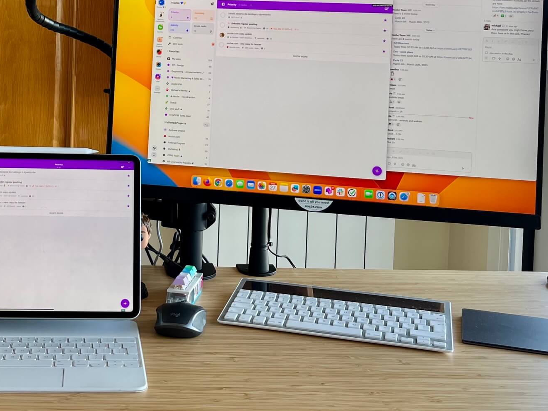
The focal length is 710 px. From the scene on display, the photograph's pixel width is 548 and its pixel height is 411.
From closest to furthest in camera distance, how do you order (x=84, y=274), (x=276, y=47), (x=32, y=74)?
(x=84, y=274)
(x=276, y=47)
(x=32, y=74)

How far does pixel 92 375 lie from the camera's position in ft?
2.39

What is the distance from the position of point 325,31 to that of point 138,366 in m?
0.56

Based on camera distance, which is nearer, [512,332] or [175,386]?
[175,386]

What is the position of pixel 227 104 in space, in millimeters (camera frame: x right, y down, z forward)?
(-69, -150, 1050)

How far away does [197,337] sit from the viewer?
876 millimetres

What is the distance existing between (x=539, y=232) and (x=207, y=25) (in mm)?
1069

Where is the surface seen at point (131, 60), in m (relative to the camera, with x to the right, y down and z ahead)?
(-0.22, -0.22, 1.07)

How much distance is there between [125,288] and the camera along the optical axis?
88cm

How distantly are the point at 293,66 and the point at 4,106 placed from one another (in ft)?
4.47

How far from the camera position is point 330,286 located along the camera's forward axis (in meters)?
1.12

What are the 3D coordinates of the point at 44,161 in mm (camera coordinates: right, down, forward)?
(-299, -58, 901)

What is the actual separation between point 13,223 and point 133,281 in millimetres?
171

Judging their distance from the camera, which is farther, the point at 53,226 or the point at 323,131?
the point at 323,131

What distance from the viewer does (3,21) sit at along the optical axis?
207 centimetres

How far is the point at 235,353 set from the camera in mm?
828

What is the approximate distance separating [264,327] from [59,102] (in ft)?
4.75

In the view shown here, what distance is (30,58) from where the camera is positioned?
209cm

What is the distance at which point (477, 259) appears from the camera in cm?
204

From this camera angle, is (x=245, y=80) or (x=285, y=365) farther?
(x=245, y=80)

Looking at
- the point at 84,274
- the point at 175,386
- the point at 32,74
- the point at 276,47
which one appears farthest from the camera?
the point at 32,74

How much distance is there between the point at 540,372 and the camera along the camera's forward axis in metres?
0.83

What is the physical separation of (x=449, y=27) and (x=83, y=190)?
56 cm
